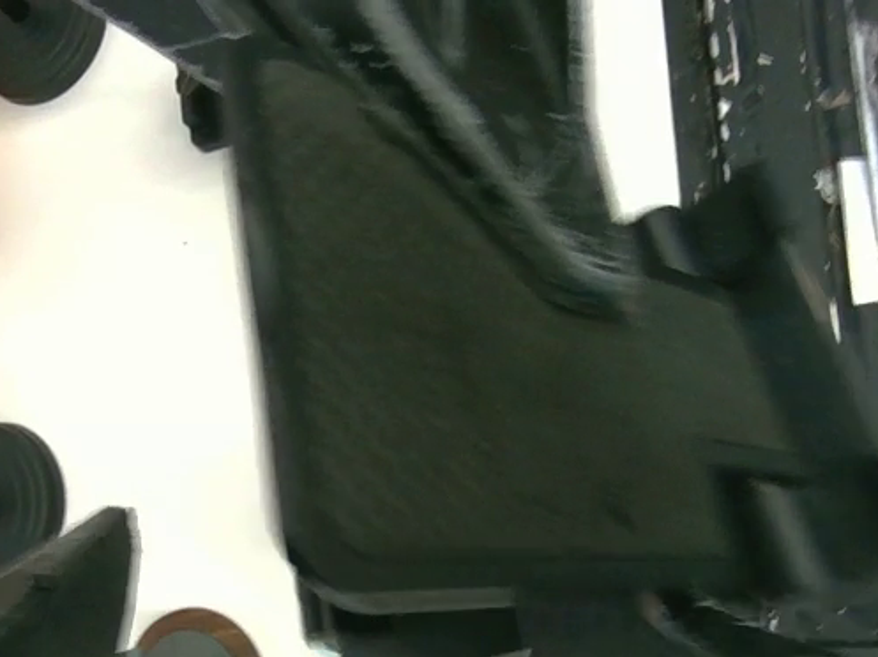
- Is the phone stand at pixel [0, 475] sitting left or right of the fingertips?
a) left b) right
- a) left
